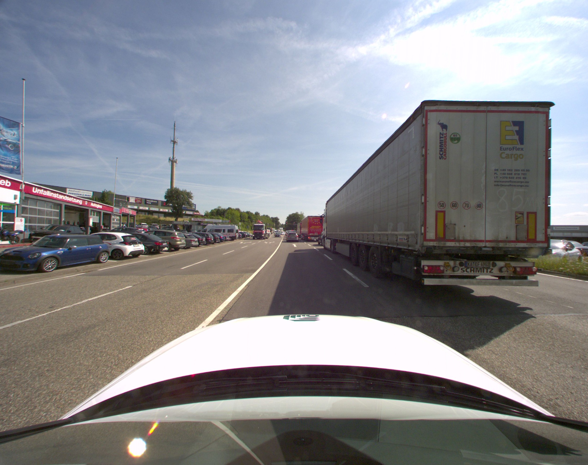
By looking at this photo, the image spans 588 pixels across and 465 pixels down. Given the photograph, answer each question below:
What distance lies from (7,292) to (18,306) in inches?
90.6

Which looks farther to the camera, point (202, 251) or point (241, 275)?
point (202, 251)

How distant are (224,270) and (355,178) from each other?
6715 mm

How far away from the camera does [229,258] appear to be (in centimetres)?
1314

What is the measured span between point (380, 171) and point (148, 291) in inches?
292

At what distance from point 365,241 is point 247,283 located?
4.36 m

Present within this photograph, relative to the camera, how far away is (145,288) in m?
6.30

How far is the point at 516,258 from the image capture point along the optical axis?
4.78m

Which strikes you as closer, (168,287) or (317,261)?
(168,287)

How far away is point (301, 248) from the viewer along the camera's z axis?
2078 cm

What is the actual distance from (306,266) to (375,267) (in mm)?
3429

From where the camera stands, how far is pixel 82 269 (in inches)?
374

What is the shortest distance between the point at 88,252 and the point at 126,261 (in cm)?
159

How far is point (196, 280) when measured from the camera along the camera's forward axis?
7231 mm

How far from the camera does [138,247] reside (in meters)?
13.8

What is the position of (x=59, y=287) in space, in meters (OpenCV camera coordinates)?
(-7.31, 1.70, 6.73)

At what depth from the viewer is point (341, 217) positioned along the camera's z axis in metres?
12.0

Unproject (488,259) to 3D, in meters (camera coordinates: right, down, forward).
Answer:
(4.38, 0.64, 5.05)

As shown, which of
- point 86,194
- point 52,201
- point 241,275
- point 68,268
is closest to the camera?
point 241,275

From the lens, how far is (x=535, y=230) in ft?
14.1

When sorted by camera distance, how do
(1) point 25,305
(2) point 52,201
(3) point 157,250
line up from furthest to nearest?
(2) point 52,201 > (3) point 157,250 > (1) point 25,305

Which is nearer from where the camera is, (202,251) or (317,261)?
(317,261)

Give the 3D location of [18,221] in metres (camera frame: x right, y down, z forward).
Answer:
(-19.67, -0.65, 15.47)
